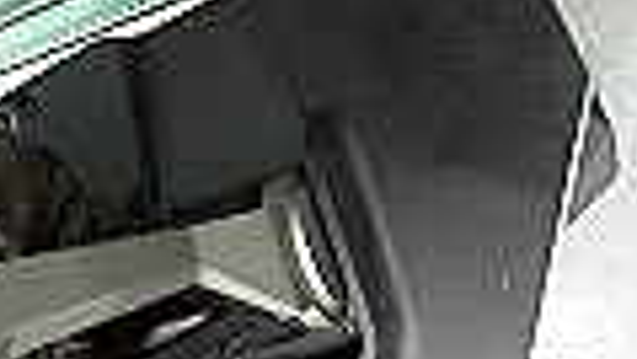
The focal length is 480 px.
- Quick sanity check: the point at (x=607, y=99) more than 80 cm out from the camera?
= No.
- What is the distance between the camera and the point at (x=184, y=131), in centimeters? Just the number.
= 49.9
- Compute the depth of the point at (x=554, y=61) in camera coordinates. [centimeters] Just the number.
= 37.4
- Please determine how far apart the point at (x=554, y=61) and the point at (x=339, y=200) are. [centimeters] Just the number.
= 20.2
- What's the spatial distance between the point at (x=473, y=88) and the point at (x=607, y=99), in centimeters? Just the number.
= 33.0
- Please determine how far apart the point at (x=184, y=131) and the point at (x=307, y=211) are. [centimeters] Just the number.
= 19.8
